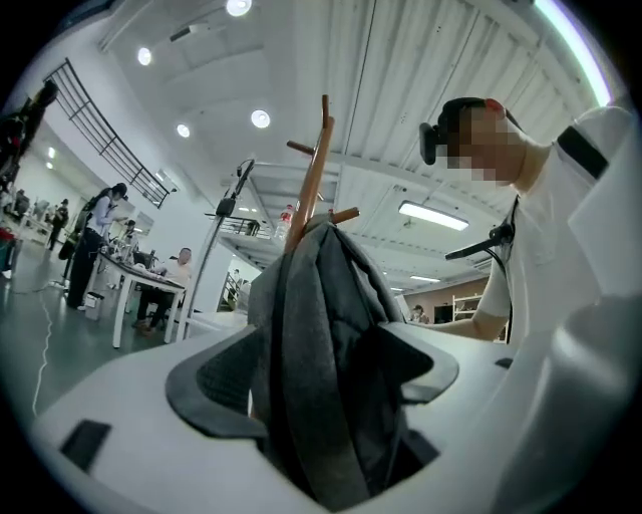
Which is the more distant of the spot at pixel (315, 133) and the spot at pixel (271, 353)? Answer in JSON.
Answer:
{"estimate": "spot at pixel (315, 133)"}
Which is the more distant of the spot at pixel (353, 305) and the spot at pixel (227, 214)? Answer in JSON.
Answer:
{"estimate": "spot at pixel (227, 214)"}
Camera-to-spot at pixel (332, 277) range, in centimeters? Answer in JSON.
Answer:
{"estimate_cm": 10.4}
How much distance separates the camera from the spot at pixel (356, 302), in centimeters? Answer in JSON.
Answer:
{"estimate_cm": 10.1}
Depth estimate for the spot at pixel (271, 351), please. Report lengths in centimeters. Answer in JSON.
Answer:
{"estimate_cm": 9.8}
